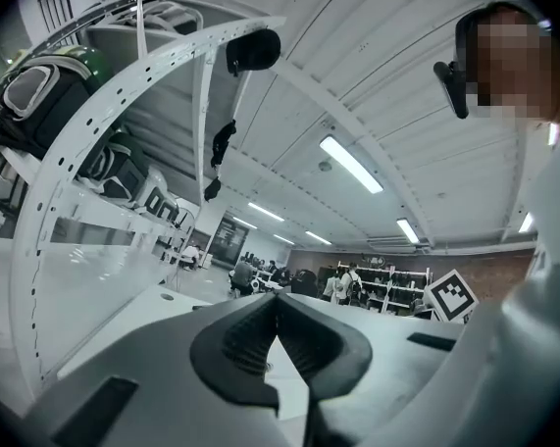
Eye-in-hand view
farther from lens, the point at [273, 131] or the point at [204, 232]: the point at [204, 232]
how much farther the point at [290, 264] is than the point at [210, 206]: 3 feet
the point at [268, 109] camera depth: 6 feet
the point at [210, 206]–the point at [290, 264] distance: 11 feet
